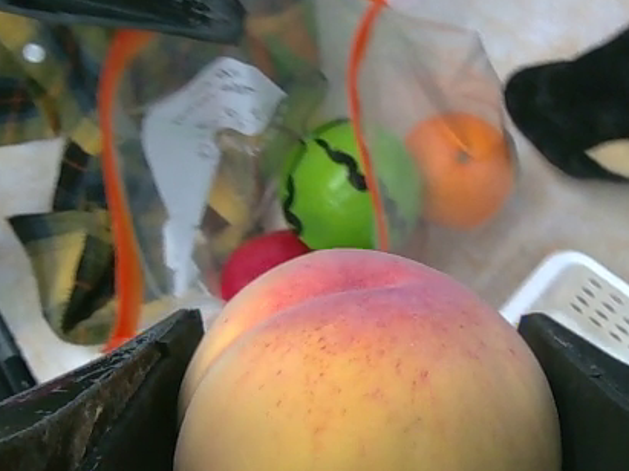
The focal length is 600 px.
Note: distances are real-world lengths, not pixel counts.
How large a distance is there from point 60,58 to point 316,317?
1.324ft

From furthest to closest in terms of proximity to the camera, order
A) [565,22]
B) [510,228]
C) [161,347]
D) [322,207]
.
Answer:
1. [565,22]
2. [510,228]
3. [322,207]
4. [161,347]

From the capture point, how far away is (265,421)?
9.2 centimetres

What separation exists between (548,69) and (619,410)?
1.167 ft

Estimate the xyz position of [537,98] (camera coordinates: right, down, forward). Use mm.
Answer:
(157, -97, 408)

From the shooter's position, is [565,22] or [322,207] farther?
[565,22]

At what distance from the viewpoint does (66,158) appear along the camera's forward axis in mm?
488

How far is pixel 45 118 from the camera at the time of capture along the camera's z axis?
21.66 inches

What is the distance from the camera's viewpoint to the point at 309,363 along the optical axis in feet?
0.313

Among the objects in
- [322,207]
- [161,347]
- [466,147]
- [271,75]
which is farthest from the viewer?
[466,147]

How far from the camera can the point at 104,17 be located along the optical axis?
0.711 feet

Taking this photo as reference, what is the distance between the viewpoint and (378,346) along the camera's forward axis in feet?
0.318

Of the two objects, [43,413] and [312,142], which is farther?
[312,142]

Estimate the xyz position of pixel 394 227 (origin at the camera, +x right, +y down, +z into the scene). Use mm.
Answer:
(43, -4, 319)

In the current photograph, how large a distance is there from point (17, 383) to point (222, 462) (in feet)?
1.404

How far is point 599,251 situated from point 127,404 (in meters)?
0.390

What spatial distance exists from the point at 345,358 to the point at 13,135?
1.792 feet

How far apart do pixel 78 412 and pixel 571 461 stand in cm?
8.7

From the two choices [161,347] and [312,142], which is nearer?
[161,347]

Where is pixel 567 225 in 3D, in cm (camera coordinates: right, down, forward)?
(18.6, -0.7, 42.6)

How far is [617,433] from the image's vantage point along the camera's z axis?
89 millimetres

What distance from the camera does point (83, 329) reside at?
1.438 ft

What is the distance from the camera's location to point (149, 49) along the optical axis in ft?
0.798
